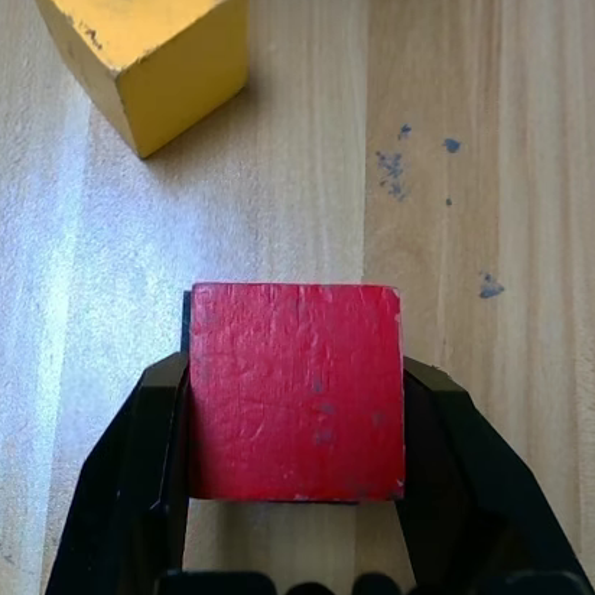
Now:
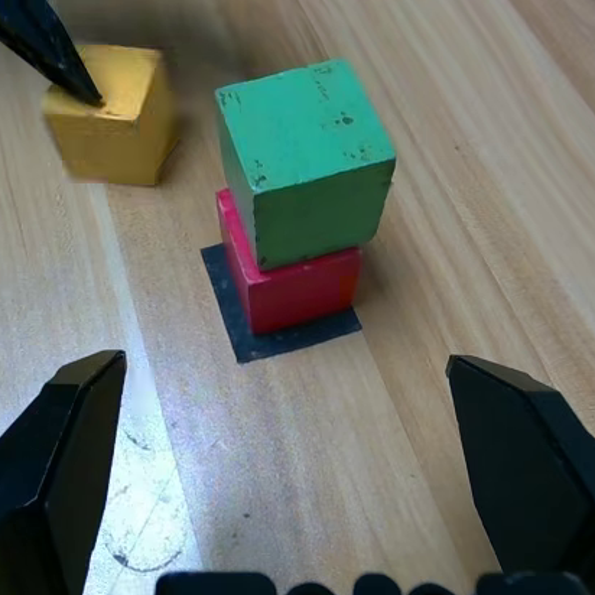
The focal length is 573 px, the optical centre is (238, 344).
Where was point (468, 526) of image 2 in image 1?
out of view
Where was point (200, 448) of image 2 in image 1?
hidden
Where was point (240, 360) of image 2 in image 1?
hidden
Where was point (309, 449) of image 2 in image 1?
out of view
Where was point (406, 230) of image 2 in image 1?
[487, 363]
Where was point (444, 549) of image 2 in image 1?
out of view
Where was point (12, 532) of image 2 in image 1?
on the gripper
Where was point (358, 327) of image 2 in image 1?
hidden
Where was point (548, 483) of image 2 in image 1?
on the gripper
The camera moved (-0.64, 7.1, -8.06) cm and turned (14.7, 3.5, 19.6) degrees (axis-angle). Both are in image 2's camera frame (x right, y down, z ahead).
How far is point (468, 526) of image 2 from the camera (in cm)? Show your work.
Same point in image 1: out of view, so can't triangulate
Estimated depth ≈ 18.6 cm
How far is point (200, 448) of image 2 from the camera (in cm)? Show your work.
Same point in image 1: hidden, so can't triangulate
Estimated depth ≈ 20.3 cm
